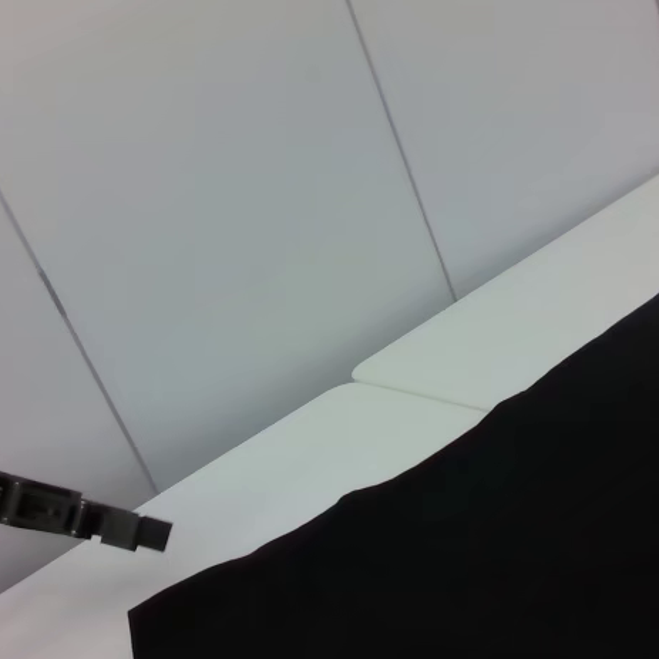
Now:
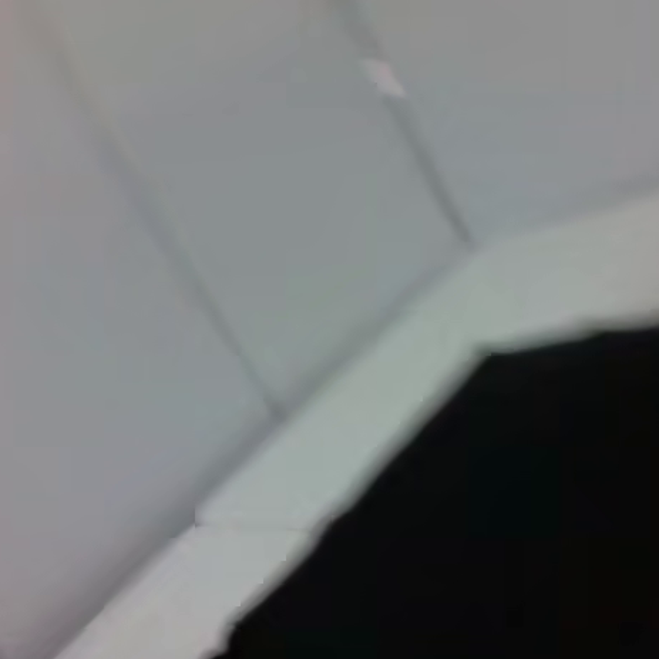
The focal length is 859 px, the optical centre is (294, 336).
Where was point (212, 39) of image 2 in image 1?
out of view
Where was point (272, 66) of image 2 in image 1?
out of view
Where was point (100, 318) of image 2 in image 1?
[283, 148]
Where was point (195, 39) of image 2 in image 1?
out of view
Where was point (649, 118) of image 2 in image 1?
out of view
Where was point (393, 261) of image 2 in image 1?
[600, 149]
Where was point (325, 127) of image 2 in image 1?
out of view
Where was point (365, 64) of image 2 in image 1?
out of view
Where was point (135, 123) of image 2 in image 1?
out of view
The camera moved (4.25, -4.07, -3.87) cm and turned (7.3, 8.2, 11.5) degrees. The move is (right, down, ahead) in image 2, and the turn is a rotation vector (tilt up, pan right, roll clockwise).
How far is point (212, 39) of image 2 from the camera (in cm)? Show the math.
In image 1: out of view, so can't triangulate
Estimated depth ≈ 95.8 cm
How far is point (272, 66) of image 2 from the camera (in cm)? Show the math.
In image 1: out of view, so can't triangulate
Estimated depth ≈ 99.8 cm
